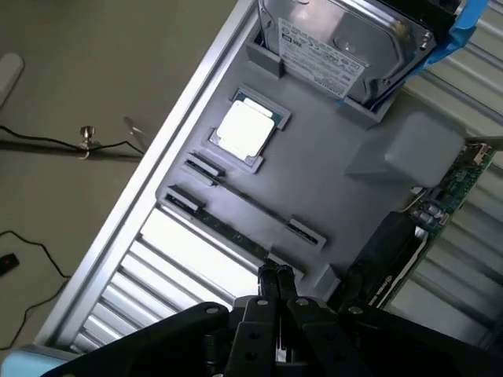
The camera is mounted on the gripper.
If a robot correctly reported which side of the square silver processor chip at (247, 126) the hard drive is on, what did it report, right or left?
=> right
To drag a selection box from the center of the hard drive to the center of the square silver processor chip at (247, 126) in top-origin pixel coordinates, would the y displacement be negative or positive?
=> positive
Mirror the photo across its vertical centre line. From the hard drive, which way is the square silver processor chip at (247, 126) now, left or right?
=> right
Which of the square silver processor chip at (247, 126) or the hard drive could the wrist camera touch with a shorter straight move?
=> the hard drive
